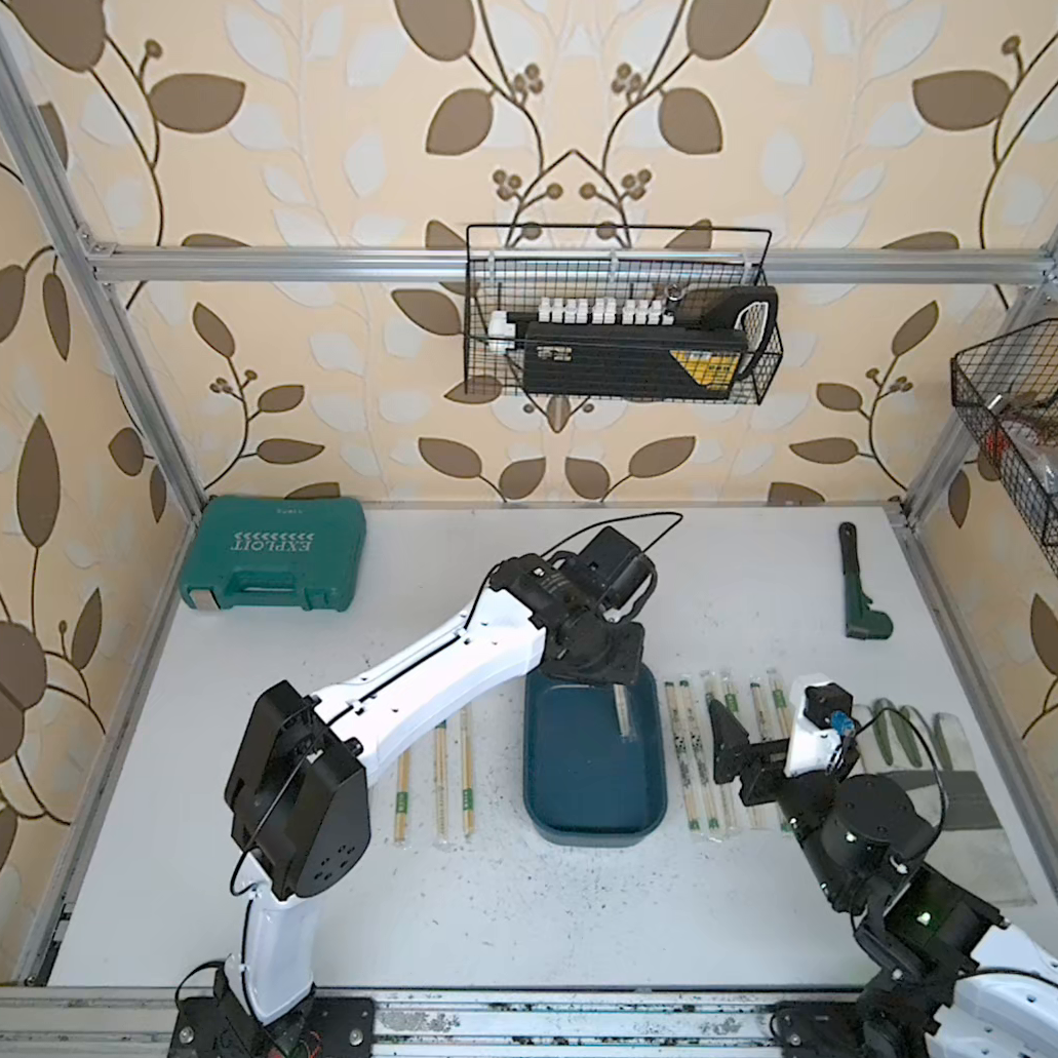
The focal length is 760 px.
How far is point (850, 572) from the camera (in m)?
1.128
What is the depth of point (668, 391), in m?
0.881
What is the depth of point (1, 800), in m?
0.817
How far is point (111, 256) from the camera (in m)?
0.919
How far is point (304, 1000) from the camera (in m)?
0.656
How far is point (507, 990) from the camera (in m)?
0.787
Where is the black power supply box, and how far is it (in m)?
(562, 360), 0.850 m
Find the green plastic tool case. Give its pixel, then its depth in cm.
(303, 553), 111.0 cm
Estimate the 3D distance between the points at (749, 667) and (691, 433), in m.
0.369
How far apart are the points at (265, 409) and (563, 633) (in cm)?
73.6
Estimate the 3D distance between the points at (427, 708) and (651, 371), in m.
0.520
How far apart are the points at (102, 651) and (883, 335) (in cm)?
113.3
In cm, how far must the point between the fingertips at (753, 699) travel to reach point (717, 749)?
7.1
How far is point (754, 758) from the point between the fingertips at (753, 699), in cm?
9.5
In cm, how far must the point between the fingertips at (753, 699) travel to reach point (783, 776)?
10.3
